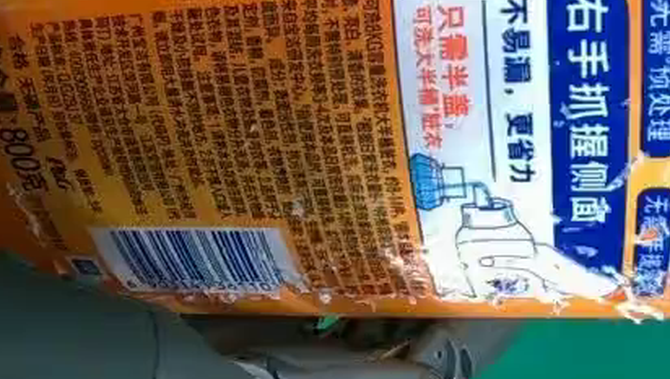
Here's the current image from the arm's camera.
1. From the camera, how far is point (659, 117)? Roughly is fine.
Point (659, 117) sits about 3 inches away.
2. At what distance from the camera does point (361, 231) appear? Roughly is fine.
The camera is 4 inches from point (361, 231).
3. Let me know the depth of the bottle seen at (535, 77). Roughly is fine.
It's roughly 4 inches from the lens.
